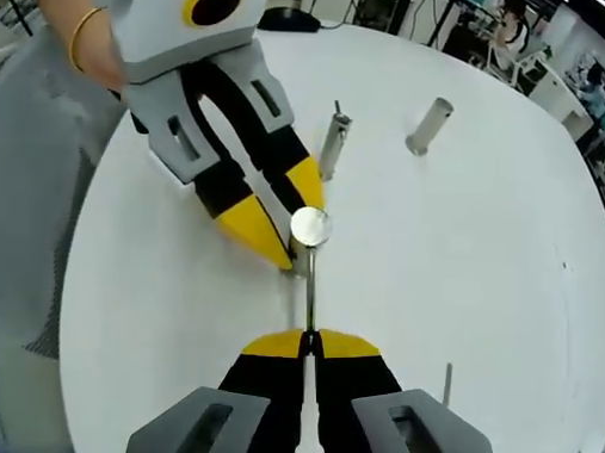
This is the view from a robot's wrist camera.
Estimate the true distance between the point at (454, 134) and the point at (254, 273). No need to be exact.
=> roughly 291mm
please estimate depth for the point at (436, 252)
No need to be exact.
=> roughly 194mm
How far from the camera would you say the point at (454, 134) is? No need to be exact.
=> roughly 268mm
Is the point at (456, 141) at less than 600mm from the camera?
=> yes
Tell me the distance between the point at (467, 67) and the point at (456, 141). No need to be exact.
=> roughly 344mm
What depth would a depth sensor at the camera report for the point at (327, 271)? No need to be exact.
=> roughly 176mm
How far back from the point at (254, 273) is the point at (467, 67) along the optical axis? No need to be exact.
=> roughly 231mm
